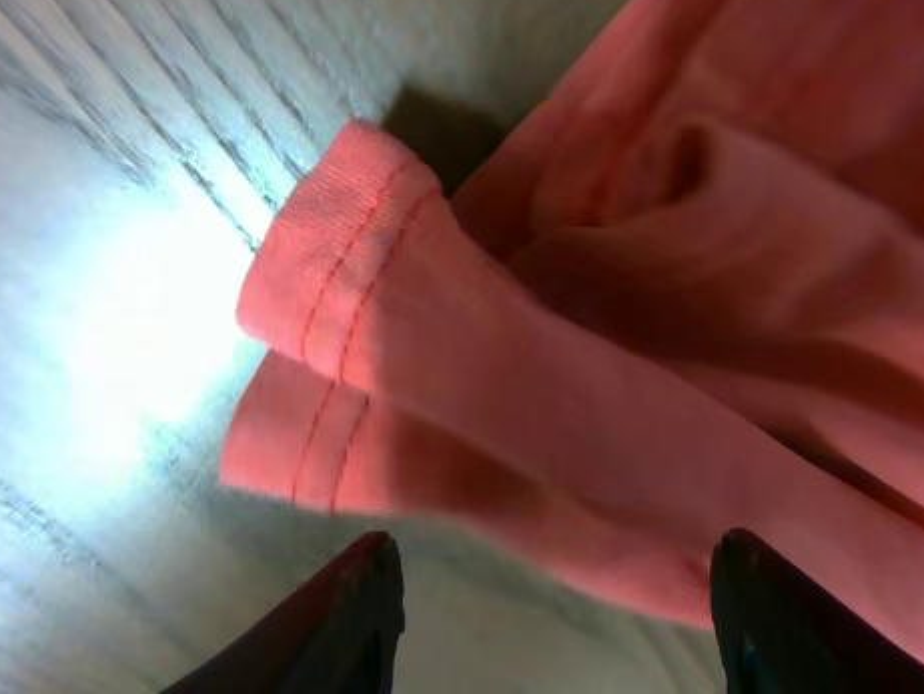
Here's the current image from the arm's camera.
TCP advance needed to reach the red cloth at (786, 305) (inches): 2.0
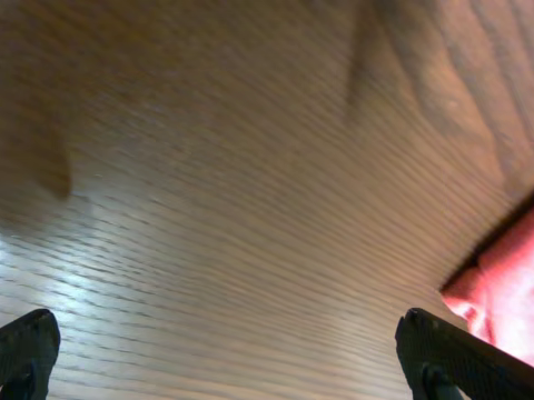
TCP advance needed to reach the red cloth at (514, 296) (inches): 3.6
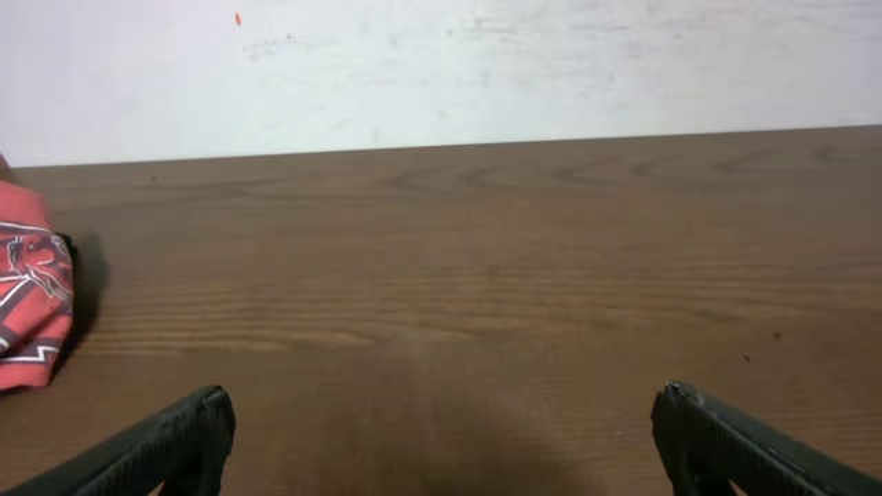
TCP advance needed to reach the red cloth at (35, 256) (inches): 8.5
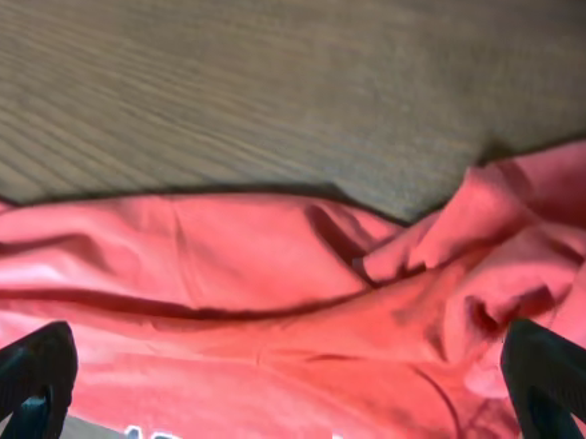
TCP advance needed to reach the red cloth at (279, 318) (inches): 4.6
